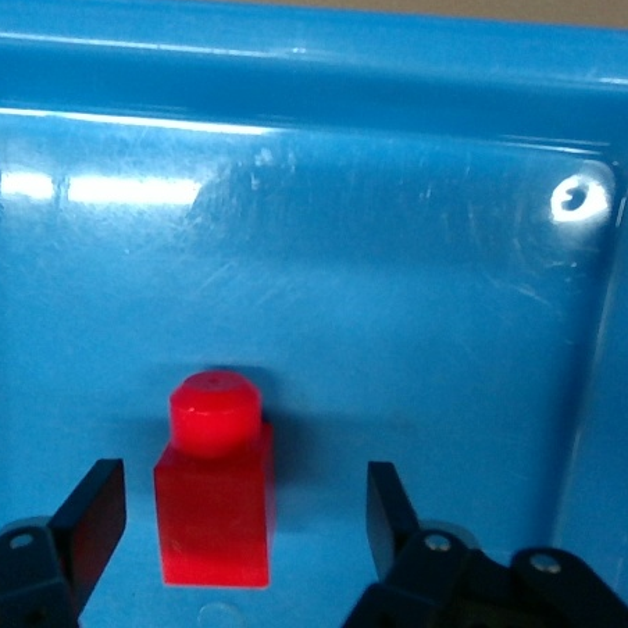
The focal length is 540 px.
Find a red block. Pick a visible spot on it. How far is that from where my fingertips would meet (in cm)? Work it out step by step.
Where the fingertips would meet: at (244, 504), depth ≈ 16.4 cm
Red block: at (213, 474), depth ≈ 14.7 cm
Ahead = object depth - fingertip depth = 14.7 - 16.4 = -1.7 cm
Right of the fingertips ≈ -0.7 cm
Down from the fingertips ≈ -1.5 cm
Straight-line distance = √(ahead² + right² + down²) = √((-1.7)² + (-0.7)² + (-1.5)²) = 2.4 cm
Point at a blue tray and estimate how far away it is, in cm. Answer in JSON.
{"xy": [438, 225], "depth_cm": 16.0}
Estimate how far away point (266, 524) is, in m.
0.149
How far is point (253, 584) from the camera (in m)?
0.153
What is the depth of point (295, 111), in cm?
14.9
